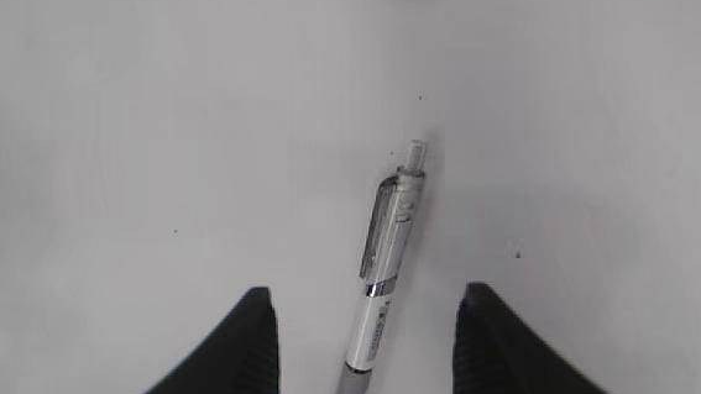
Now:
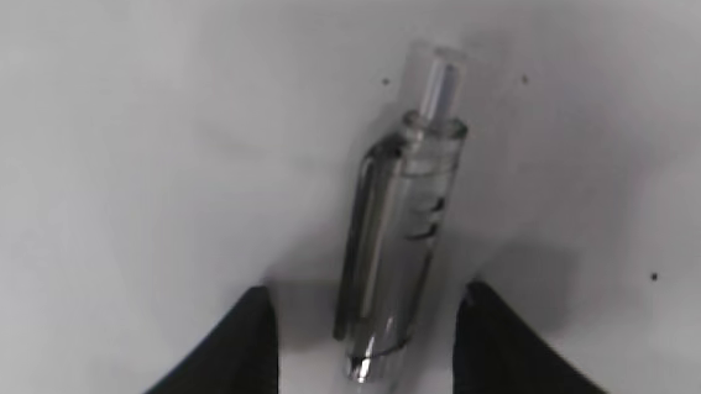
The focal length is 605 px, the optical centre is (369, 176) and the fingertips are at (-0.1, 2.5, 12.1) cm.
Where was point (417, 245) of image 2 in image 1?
[401, 225]
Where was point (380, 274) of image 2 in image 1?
[384, 239]
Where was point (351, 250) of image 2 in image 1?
[371, 228]
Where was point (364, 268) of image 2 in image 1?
[376, 237]
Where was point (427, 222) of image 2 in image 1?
[406, 214]
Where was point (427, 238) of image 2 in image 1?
[406, 222]
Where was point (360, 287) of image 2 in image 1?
[374, 246]
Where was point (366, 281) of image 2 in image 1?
[377, 244]
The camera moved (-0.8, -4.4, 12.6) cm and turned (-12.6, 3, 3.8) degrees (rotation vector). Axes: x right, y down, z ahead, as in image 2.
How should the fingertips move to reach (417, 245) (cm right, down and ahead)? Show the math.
In image 1: (401, 225)
Lens distortion: small
With the camera's turn undone = (401, 225) rotated by (12.6, -3, -3.8) degrees = (368, 90)
Shift in y = 90 - 245 = -155 px
Pixels from centre = 90 - 176 = -86 px
Depth = (focal length * move down - pixels from centre * move ahead) / shift = (605 * (-4.4) - (-86) * 12.6) / (-155) = (-2662 - (-1083.6)) / (-155) = -1578.4 / (-155) = 10.2 cm
Right of the camera = (x - centre x) * depth / focal length = (417 - 369) * 10.2 / 605 = 0.8 cm
Down from the camera = (y - centre y) * depth / focal length = (245 - 176) * 10.2 / 605 = 1.2 cm
From the fingertips = (right, down, depth) - fingertips = (0.8, 1.2, 10.2) - (-0.1, 2.5, 12.1) = (0.9, -1.3, -1.9) cm
If I closed now, would that point be between the fingertips? no
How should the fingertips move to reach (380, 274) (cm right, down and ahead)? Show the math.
In image 1: (384, 239)
Lens distortion: small
With the camera's turn undone = (384, 239) rotated by (12.6, -3, -3.8) degrees = (352, 105)
Shift in y = 105 - 274 = -169 px
Pixels from centre = 105 - 176 = -71 px
Depth = (focal length * move down - pixels from centre * move ahead) / shift = (605 * (-4.4) - (-71) * 12.6) / (-169) = (-2662 - (-894.6)) / (-169) = -1767.4 / (-169) = 10.5 cm
Right of the camera = (x - centre x) * depth / focal length = (380 - 369) * 10.5 / 605 = 0.2 cm
Down from the camera = (y - centre y) * depth / focal length = (274 - 176) * 10.5 / 605 = 1.7 cm
From the fingertips = (right, down, depth) - fingertips = (0.2, 1.7, 10.5) - (-0.1, 2.5, 12.1) = (0.3, -0.8, -1.6) cm
If I closed now, would that point be between the fingertips? maybe
